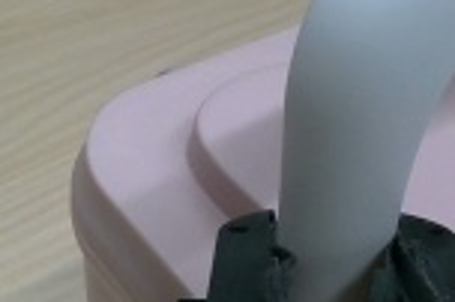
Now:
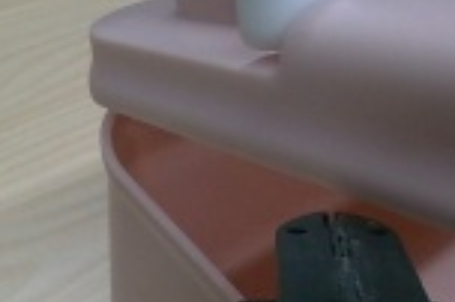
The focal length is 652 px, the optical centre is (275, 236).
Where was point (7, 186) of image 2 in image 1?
out of view
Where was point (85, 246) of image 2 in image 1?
out of view
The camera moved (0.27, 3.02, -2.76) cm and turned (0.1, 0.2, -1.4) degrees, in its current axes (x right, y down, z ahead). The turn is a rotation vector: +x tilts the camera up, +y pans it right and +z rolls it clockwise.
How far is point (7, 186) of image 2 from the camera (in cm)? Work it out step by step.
Match in image 1: out of view, so can't triangulate
Estimated depth ≈ 31.2 cm
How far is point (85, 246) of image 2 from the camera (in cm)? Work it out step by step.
Match in image 1: out of view, so can't triangulate
Estimated depth ≈ 30.1 cm
